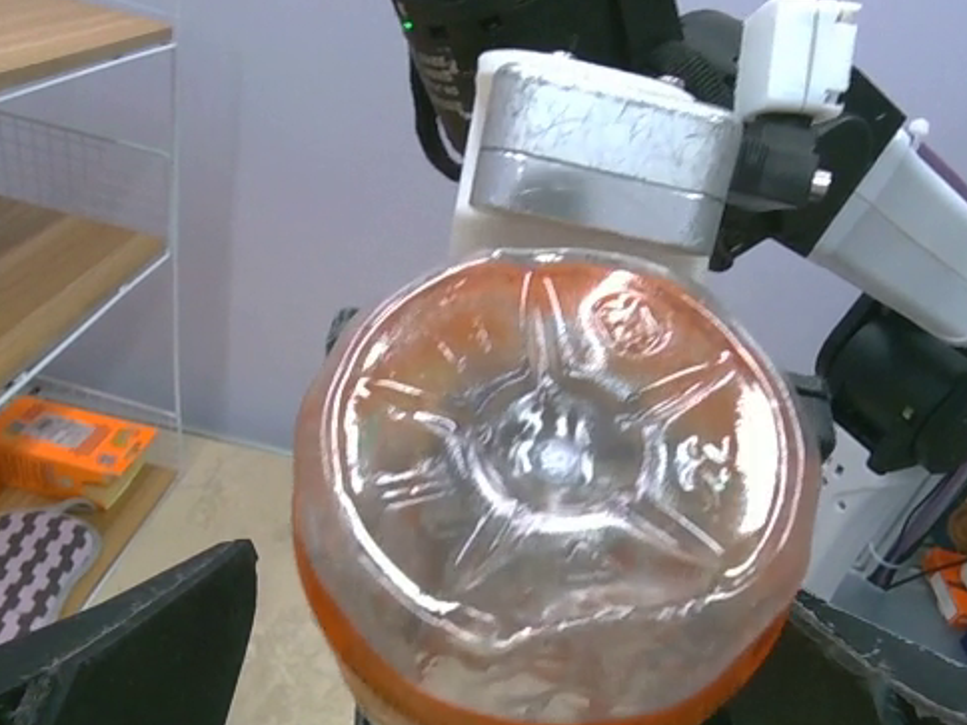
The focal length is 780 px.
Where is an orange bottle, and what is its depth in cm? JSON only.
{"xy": [556, 502], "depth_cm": 8.3}
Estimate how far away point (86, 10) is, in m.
0.514
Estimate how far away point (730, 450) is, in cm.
8.7
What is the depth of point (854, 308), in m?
0.461
